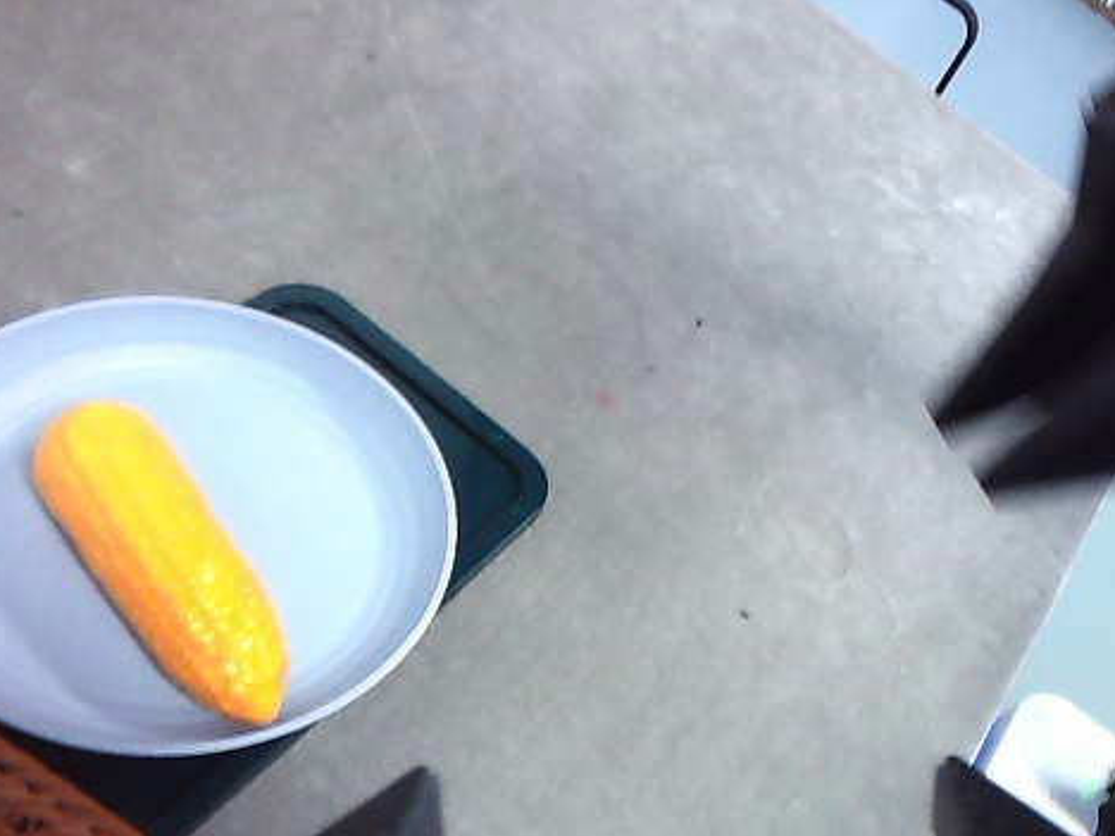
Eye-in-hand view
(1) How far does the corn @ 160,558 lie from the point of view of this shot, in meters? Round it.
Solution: Estimated at 0.39 meters.
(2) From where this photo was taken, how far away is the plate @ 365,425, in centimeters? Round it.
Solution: Somewhere near 49 centimeters.
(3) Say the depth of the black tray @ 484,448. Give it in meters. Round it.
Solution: I'd estimate 0.51 meters.
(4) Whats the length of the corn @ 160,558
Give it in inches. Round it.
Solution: Looks like 6 inches.
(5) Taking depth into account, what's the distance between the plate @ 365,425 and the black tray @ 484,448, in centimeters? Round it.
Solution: 6 centimeters
